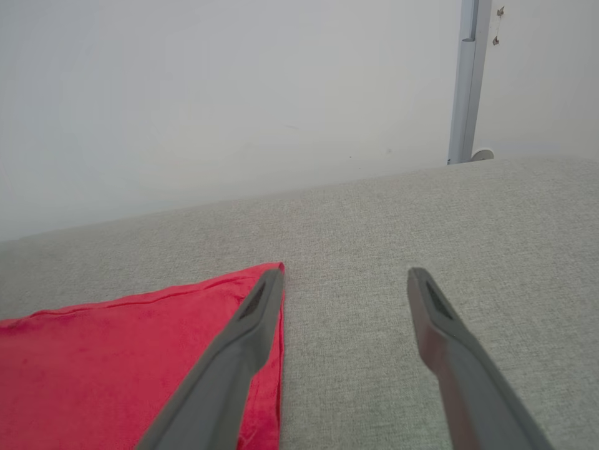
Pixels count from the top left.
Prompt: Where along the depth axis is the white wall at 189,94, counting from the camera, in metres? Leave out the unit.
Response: 0.458

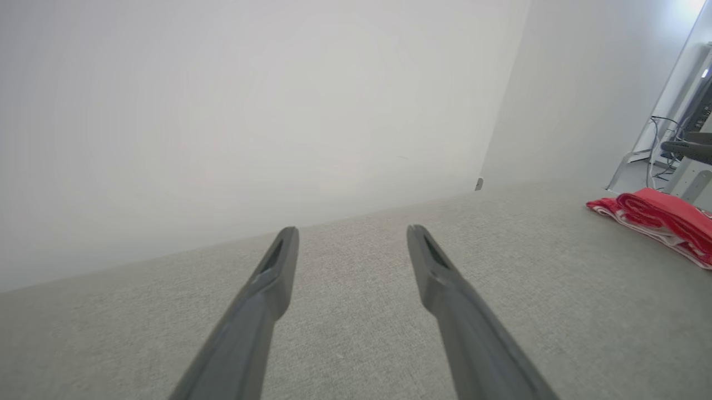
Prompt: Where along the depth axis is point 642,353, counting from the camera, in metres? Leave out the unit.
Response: 0.184

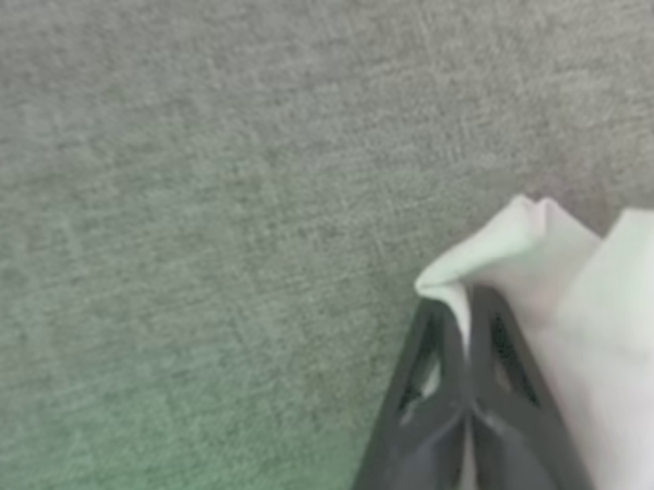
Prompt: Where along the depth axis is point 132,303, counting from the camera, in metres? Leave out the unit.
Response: 0.106

